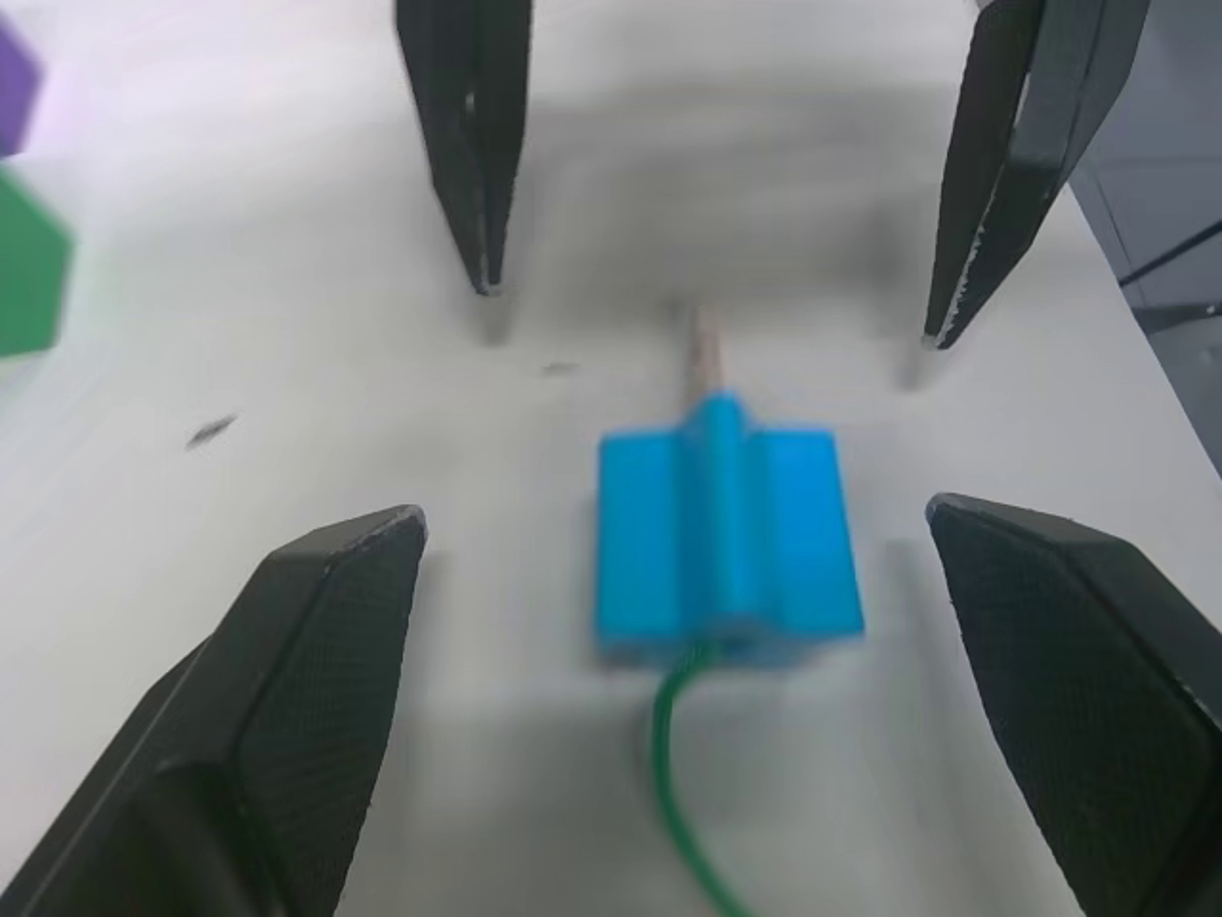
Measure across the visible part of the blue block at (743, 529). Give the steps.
Physical size ≈ 3.1 cm
Edges: (598, 529), (846, 529)
Apparent size = 846 − 598 = 248 px
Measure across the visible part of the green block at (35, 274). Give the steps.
Physical size ≈ 2.9 cm
Edges: (35, 199), (35, 350)
Apparent size = 350 − 199 = 151 px
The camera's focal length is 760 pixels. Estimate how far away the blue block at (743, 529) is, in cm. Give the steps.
Distance from the camera = focal length × physical size / apparent size = 760 × 3.1 / 248 = 9.5 cm
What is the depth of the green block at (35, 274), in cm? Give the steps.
Distance from the camera = focal length × physical size / apparent size = 760 × 2.9 / 151 = 14.6 cm
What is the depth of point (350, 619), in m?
0.075
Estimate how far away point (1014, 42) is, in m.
0.102
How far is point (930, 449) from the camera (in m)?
0.121
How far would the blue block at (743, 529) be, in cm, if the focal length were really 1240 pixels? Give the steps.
Distance from the camera = focal length × physical size / apparent size = 1240 × 3.1 / 248 = 15.5 cm
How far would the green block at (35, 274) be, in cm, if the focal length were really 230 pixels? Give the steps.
Distance from the camera = focal length × physical size / apparent size = 230 × 2.9 / 151 = 4.4 cm
